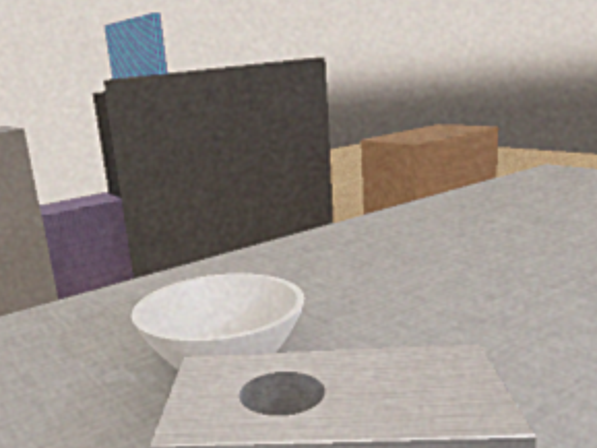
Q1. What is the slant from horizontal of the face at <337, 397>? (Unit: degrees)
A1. 1 deg

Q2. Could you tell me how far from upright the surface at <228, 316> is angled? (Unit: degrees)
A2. 37 deg

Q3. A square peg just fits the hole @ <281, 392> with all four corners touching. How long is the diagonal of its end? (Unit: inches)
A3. 1.2 in

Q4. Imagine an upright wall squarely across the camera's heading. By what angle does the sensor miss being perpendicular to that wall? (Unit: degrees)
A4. 75 deg

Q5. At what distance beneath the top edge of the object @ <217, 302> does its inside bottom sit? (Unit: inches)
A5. 1.0 in

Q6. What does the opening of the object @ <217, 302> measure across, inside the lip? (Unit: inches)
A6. 3.2 in

